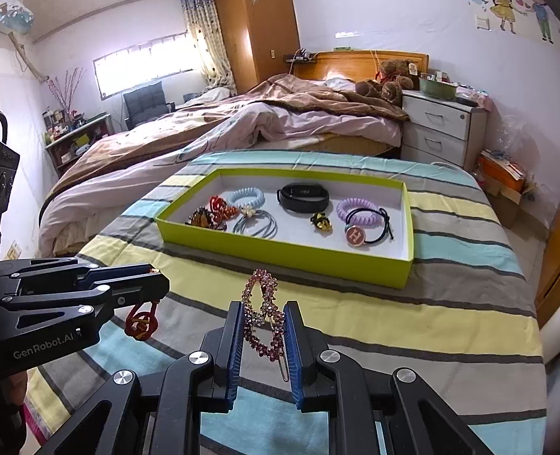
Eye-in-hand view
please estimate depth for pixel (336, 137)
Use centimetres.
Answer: 104.1 cm
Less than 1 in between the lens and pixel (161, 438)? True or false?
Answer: false
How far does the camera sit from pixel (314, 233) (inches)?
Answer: 10.7 in
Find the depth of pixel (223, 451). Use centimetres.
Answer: 10.5 cm
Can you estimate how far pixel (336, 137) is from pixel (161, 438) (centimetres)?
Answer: 113.3 cm
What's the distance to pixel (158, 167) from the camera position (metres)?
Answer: 0.692 m
